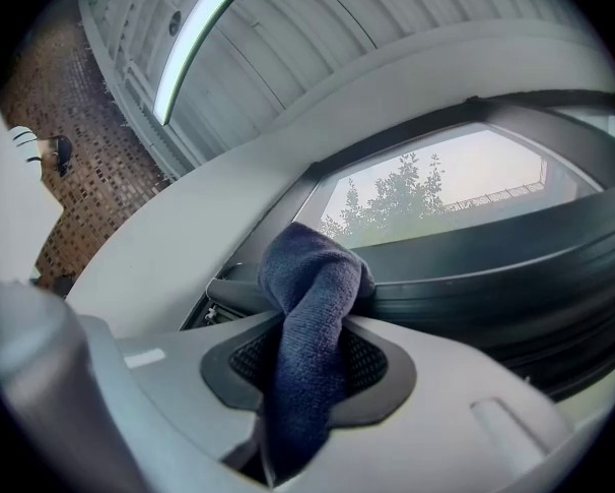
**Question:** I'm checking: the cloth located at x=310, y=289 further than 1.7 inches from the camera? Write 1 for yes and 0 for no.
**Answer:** 1

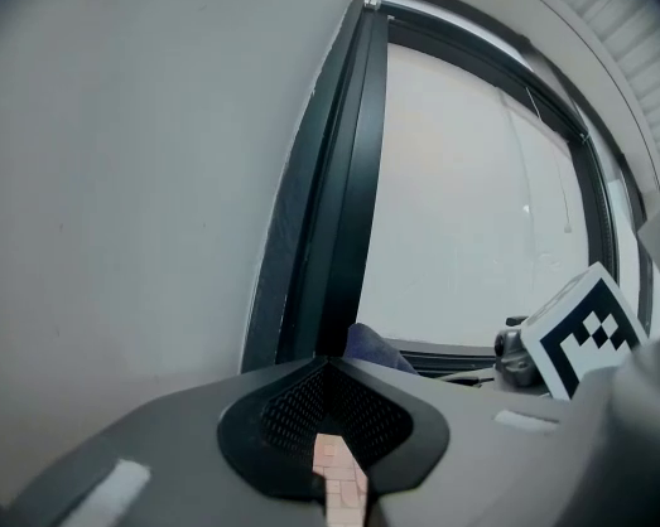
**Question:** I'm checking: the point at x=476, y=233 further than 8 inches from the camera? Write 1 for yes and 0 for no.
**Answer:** 1

